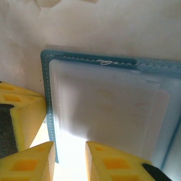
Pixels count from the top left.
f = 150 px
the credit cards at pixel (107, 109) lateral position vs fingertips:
0.021 m right.
